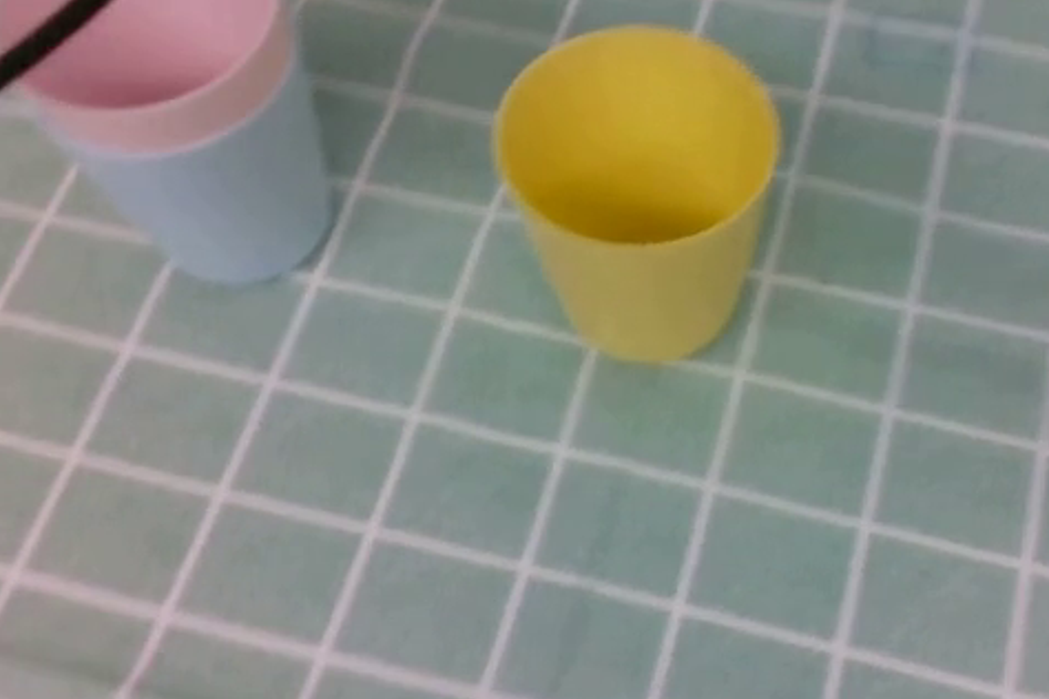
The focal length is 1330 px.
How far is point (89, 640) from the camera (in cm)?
39.0
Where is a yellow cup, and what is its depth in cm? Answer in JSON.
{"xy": [636, 136], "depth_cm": 41.8}
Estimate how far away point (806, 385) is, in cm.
43.0
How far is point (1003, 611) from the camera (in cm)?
39.7
